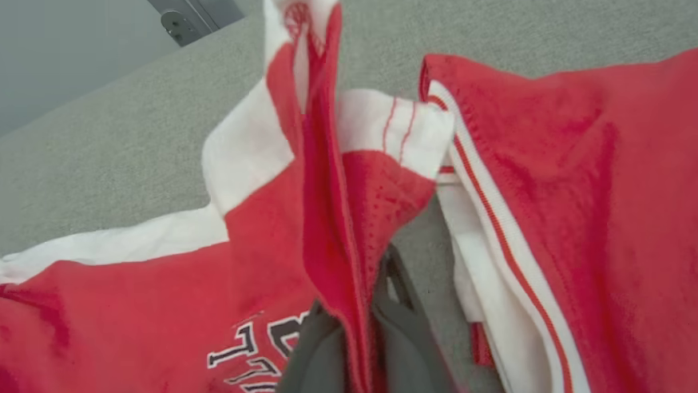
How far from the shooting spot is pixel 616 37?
0.666 feet

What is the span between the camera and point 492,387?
0.152 m

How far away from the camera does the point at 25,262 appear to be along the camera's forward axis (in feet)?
0.751

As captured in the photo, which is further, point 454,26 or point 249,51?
point 249,51

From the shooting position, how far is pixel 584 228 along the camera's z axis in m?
0.138

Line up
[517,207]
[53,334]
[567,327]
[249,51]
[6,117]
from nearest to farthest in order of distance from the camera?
[567,327]
[517,207]
[53,334]
[249,51]
[6,117]

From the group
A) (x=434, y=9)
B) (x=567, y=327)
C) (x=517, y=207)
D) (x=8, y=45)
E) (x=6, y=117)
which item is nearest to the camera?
(x=567, y=327)

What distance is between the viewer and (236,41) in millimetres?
283

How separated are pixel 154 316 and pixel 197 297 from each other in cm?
2.5

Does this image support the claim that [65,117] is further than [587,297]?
Yes

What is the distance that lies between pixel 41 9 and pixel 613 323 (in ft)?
2.308

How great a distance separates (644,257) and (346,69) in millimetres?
176

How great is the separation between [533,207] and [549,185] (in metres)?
0.010

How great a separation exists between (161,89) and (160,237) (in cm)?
12.2

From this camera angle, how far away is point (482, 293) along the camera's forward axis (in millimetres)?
146

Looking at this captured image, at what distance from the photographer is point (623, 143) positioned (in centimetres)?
14.4

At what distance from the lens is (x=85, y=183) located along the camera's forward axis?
25.8 centimetres

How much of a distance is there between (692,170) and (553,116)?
0.167 feet

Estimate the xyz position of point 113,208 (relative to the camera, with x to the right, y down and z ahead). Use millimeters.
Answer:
(-144, 7, 240)

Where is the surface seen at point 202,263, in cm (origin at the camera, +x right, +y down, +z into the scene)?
(-7.6, 3.5, 20.3)

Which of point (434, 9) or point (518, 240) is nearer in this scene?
point (518, 240)

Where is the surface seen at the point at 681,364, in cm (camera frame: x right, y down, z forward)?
(10.3, 5.2, 11.5)

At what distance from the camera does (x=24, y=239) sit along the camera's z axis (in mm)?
251
